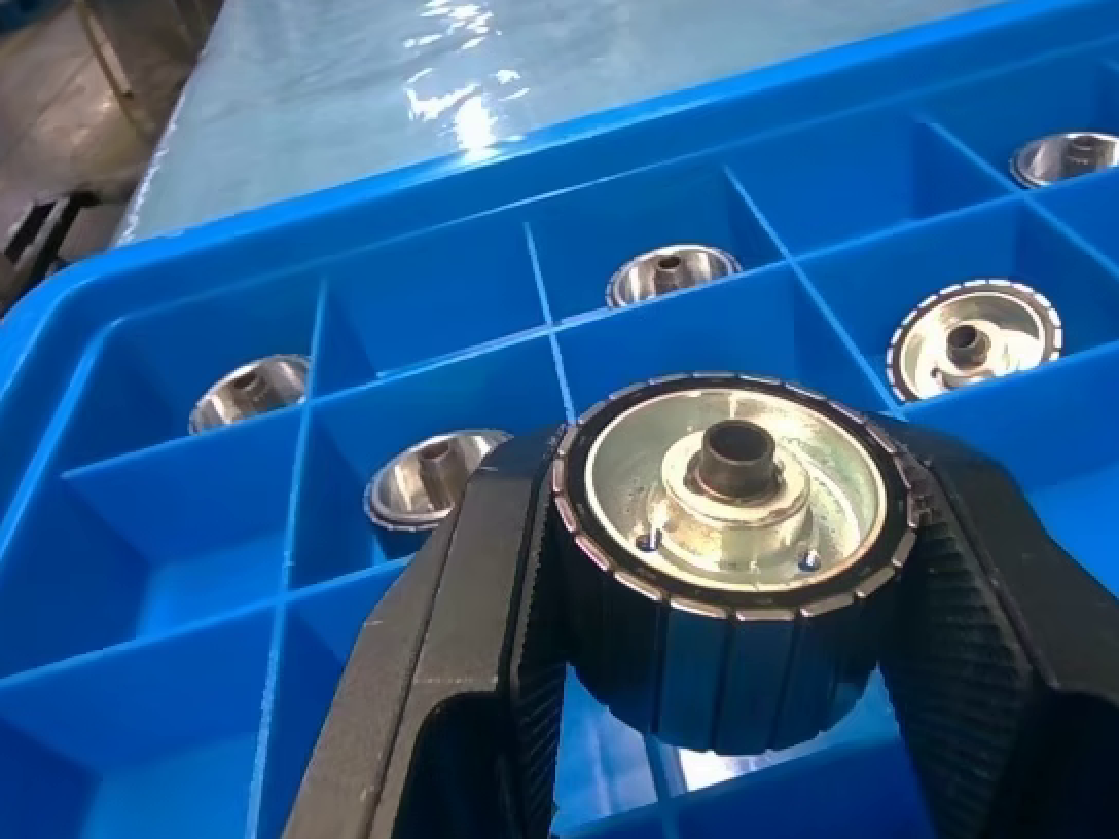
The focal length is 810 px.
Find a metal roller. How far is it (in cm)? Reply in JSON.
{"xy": [720, 478], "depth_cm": 7.5}
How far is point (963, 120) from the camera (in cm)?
22.2
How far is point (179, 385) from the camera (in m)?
0.210
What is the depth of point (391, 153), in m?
0.377
